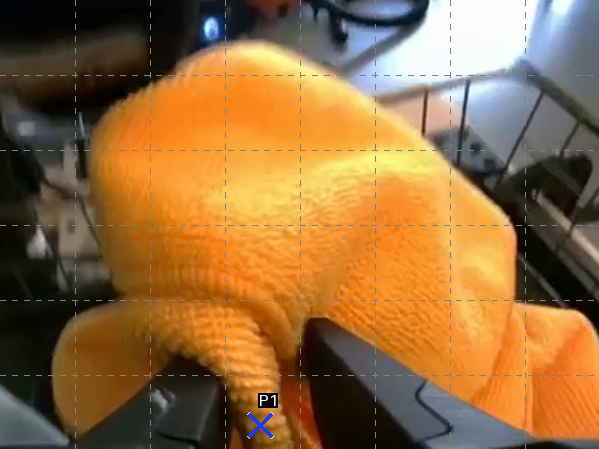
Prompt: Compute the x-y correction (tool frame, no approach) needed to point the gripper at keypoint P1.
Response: Left: 0.6 centimeters, then down: 0.1 centimeters

